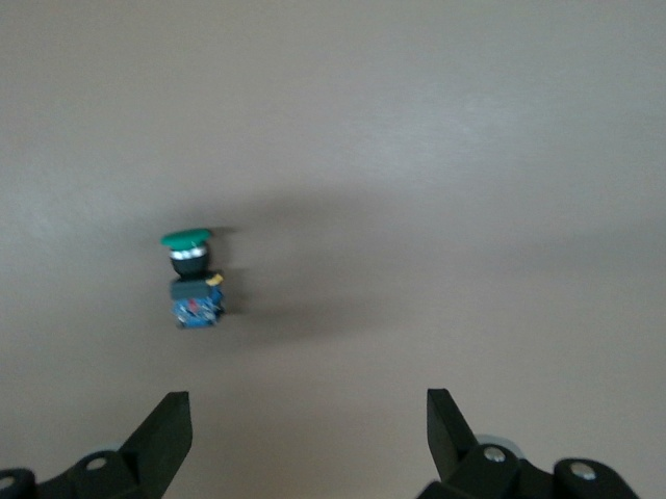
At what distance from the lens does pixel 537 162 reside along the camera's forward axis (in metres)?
0.322

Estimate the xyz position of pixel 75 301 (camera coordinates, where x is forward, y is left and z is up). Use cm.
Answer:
(36.6, 23.9, -4.7)

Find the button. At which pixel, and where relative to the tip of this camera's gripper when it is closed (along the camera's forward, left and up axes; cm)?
[193, 280], offset (17.0, 10.8, 3.6)

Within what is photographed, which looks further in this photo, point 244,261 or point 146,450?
point 244,261

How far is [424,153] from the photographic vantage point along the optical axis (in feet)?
1.067

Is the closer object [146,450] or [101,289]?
[146,450]

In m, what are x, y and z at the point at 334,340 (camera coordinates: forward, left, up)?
(0.360, 0.001, -0.080)

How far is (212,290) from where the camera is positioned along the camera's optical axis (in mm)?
337

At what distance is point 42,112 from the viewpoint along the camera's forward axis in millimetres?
335

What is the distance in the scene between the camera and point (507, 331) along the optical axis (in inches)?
13.76

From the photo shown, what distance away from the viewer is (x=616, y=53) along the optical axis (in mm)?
303

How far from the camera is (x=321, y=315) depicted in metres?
0.356

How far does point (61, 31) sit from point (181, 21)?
0.100m

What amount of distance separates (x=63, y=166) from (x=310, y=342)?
0.262m

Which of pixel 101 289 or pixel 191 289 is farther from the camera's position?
pixel 101 289

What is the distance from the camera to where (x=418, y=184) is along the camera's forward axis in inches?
13.00

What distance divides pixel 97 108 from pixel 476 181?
31.9cm

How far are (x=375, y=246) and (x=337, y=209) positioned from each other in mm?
45
